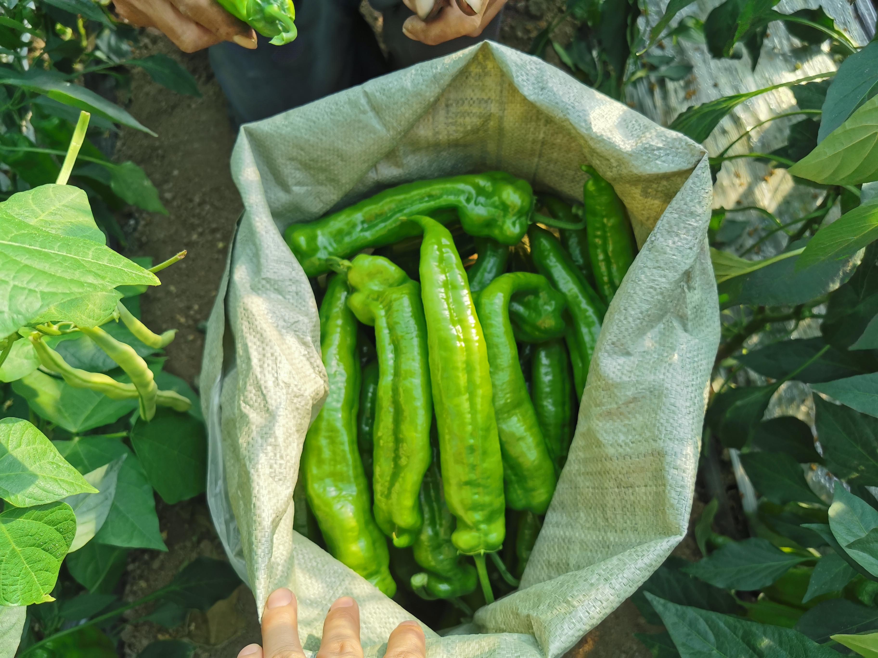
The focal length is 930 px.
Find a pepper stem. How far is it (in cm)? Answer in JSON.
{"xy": [484, 577], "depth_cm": 60.8}
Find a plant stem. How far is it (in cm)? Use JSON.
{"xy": [74, 147], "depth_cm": 50.6}
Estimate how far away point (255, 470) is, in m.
0.533
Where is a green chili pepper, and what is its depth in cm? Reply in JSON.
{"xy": [340, 451], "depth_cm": 60.4}
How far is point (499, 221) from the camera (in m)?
0.636
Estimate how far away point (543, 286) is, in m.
0.625
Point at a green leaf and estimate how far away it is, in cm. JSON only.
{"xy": [745, 565], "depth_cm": 61.4}
